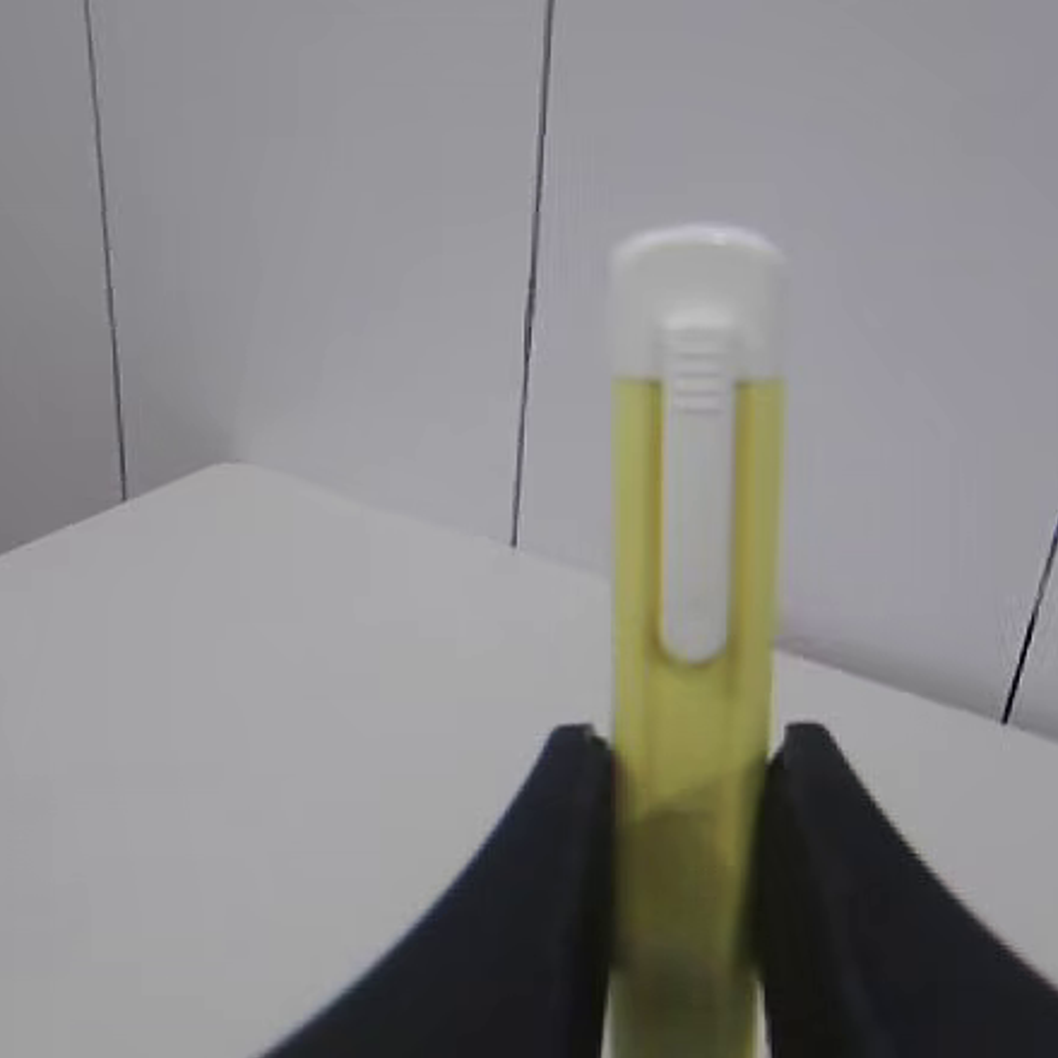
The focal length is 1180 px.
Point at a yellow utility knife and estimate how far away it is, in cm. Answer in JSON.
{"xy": [696, 294], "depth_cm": 9.7}
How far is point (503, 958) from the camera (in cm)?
7.7
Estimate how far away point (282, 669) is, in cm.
77.9
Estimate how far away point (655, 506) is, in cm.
10.1
